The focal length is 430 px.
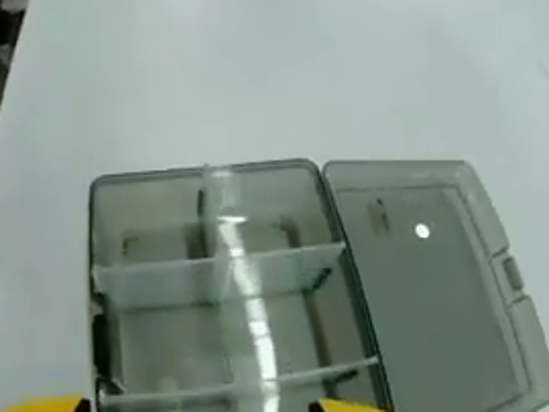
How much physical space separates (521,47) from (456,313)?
416 mm

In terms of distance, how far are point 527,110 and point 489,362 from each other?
290 mm

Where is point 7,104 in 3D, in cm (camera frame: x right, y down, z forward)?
(-19.8, -7.9, 27.2)

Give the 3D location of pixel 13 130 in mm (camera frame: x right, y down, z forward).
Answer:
(-182, -55, 260)

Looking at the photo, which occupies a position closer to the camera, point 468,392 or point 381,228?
point 468,392

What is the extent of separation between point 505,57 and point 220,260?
0.431 meters

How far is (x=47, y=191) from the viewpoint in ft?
0.784

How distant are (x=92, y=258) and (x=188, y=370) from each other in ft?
0.242

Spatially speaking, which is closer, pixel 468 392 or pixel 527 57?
pixel 468 392

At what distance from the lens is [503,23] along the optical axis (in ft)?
1.588

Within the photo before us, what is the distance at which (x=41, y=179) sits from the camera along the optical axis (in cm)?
24.3

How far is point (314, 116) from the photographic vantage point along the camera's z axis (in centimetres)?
31.0

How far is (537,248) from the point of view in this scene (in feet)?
0.933

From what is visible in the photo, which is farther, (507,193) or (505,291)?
(507,193)

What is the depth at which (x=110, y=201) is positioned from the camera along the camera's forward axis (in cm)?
20.5

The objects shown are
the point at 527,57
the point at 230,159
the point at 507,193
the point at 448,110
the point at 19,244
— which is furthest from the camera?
the point at 527,57

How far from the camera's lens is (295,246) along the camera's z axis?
0.805 ft

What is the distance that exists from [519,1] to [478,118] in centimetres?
39.2

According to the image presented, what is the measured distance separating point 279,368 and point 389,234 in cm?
9.2

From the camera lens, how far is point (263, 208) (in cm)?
24.6

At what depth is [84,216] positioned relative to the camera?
23.5 centimetres

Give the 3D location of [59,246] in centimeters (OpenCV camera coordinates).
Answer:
(-12.1, 2.3, 22.2)

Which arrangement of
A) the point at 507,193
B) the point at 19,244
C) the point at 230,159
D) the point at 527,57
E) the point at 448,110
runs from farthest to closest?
the point at 527,57, the point at 448,110, the point at 507,193, the point at 230,159, the point at 19,244
